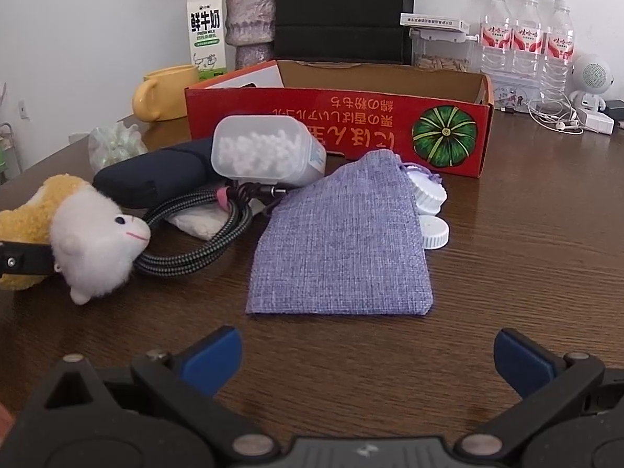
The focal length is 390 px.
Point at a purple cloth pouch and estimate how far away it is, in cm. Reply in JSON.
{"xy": [340, 247], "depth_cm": 22.0}
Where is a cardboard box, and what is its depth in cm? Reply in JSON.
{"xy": [430, 117], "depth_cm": 33.3}
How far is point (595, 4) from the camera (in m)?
0.574
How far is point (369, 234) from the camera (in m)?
0.226
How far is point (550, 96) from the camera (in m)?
0.662
